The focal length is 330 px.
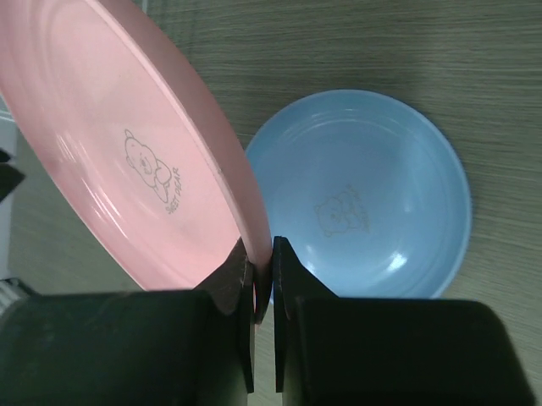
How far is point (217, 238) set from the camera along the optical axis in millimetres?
170

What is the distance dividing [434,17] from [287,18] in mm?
131

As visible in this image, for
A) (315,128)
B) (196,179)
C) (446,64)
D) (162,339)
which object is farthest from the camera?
(315,128)

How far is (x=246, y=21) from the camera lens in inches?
13.29

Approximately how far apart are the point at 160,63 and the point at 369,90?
0.741 feet

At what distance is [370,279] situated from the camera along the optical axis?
27.3 cm

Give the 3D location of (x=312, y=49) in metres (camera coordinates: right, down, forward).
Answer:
(0.037, -0.139, 0.300)

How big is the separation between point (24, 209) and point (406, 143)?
0.67 meters

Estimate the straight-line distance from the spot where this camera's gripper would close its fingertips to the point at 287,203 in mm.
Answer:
162

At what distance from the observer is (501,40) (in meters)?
0.23

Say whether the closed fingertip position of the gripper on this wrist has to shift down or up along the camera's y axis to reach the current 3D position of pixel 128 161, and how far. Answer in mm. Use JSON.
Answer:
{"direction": "up", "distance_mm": 42}

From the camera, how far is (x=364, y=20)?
0.903 ft

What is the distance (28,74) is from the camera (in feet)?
0.58

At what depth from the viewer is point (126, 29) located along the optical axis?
0.271 ft

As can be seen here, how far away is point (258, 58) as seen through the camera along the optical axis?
0.33 meters

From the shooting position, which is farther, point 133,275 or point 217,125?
point 133,275

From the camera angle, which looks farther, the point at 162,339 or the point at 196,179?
the point at 196,179

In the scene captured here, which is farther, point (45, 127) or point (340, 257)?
point (340, 257)

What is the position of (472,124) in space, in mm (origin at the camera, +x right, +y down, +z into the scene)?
(144, -56, 236)

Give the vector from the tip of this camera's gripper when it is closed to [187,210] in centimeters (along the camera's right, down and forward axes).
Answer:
(-4.2, -1.4, 2.5)

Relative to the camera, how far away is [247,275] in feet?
0.32

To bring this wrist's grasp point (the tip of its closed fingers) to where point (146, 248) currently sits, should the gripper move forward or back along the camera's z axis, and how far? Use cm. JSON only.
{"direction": "forward", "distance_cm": 7.5}

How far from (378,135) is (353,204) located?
0.06m

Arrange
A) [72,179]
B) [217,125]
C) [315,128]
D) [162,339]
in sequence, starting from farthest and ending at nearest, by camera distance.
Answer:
[315,128]
[72,179]
[217,125]
[162,339]

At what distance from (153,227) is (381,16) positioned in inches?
9.51

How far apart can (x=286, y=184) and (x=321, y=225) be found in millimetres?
49

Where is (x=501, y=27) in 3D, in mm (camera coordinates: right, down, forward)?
(158, -121, 226)
